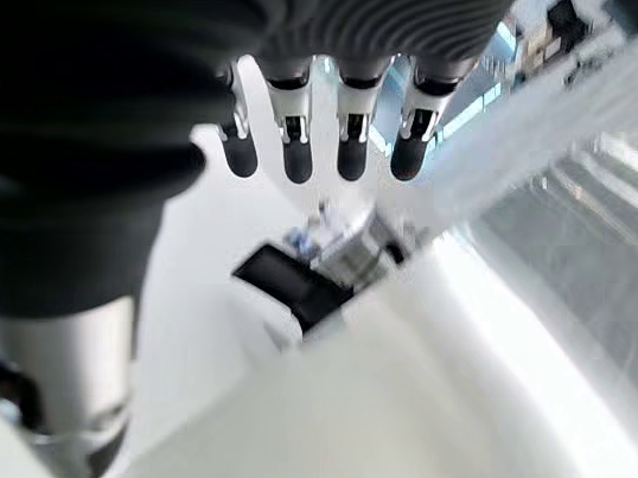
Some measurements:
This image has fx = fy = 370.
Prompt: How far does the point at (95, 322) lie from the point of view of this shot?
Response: 2.5 inches

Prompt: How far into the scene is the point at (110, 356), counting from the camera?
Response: 2.6 inches

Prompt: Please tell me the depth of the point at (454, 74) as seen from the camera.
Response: 4.4 inches

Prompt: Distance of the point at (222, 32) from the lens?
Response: 2.2 inches

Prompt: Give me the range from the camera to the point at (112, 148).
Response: 2.1 inches

